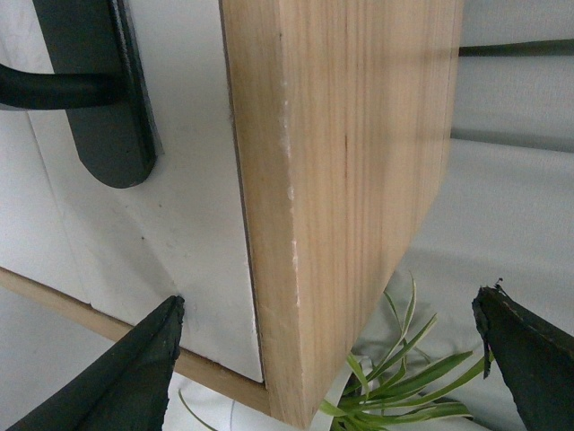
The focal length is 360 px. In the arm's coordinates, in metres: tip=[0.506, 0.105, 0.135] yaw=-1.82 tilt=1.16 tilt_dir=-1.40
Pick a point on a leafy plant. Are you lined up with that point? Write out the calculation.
Leafy plant: at (395, 382)
Going straight down, the gripper lands at: (315, 299)
Gap right in the picture ~ 0.339 m
Gap up in the picture ~ -0.224 m
Picture right, in the arm's axes = (cos(yaw), sin(yaw)) = (cos(-1.82), sin(-1.82)) = (-0.247, -0.969)
Picture up, in the arm's axes = (-sin(yaw), cos(yaw)) = (0.969, -0.247)
Move = gap right * picture right + gap up * picture up = 0.339 * (-0.247, -0.969) + (-0.224) * (0.969, -0.247) = (-0.301, -0.273) m
Target = tip + move = (0.506, 0.105) + (-0.301, -0.273) = (0.205, -0.168) m
Distance to move = sqrt((-0.301)**2 + (-0.273)**2) = 0.406 m
Lined up (within 0.02 m)? 0.406 >= 0.02, so no
